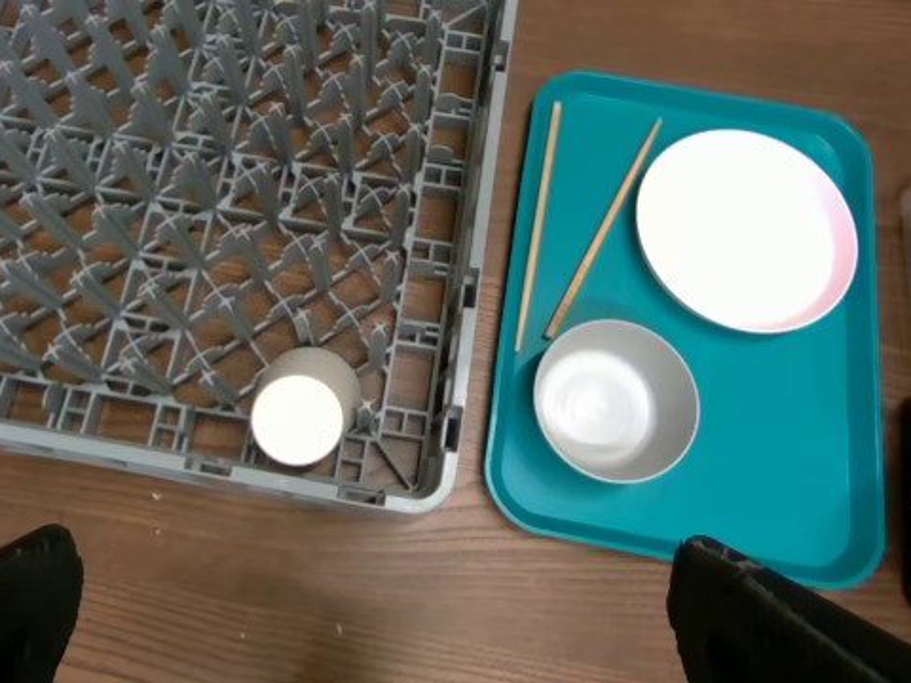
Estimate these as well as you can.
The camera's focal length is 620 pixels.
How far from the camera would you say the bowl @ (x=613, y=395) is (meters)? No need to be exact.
Roughly 0.49 m from the viewpoint.
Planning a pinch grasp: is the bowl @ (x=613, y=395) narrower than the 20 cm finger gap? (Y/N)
Y
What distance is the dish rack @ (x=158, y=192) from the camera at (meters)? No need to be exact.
Estimated at 0.51 m.
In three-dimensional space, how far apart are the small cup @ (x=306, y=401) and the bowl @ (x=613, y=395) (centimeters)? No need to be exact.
Approximately 26 cm.
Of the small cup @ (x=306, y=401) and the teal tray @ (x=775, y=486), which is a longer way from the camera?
The teal tray is the more distant one.
